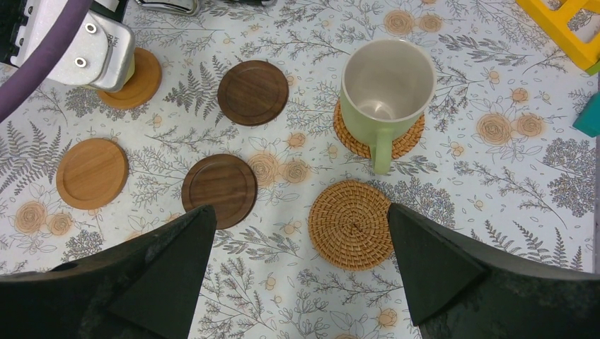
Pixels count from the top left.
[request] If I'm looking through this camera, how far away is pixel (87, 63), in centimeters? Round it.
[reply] 18 centimeters
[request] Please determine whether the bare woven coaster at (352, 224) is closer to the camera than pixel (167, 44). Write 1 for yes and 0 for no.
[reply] 1
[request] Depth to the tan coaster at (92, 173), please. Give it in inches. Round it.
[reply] 15 inches
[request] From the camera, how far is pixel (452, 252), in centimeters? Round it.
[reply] 9 centimeters
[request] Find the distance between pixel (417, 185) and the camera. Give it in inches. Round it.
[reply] 14 inches
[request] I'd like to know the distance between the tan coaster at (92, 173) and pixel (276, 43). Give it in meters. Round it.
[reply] 0.29 meters
